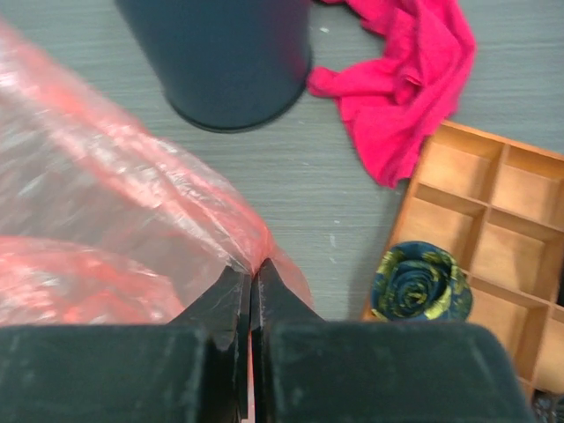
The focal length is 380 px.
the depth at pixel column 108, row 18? About 63.3 cm from the camera.
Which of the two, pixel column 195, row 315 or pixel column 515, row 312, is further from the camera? Pixel column 515, row 312 is deeper.
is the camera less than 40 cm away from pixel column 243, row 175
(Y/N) N
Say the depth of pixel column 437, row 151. It's about 51.6 cm away.
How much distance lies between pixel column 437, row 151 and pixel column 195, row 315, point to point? ~49.6 cm
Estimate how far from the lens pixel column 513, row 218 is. Estimated at 45.4 cm.
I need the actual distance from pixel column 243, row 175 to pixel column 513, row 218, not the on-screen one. That's roughly 33.4 cm.
